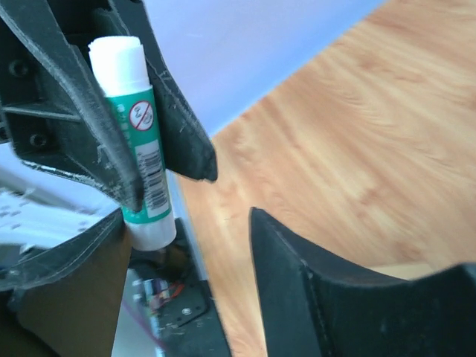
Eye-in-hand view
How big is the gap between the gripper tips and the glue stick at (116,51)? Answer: approx. 7.8 centimeters
